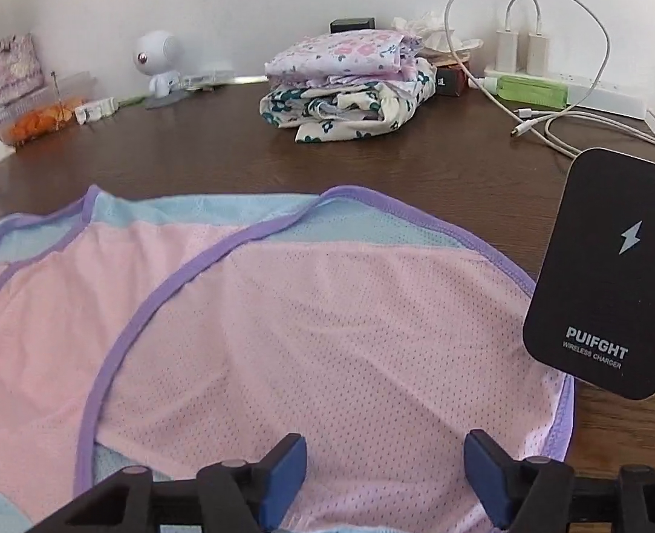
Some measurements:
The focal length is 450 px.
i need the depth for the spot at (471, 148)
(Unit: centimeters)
approx. 38 cm

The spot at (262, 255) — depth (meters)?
approx. 0.27 m

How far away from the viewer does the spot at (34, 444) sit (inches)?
approx. 7 in

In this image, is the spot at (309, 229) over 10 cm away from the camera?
yes

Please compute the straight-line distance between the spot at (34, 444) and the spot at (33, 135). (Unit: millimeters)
approx. 831 mm

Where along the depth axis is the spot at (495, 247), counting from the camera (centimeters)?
approx. 25 cm

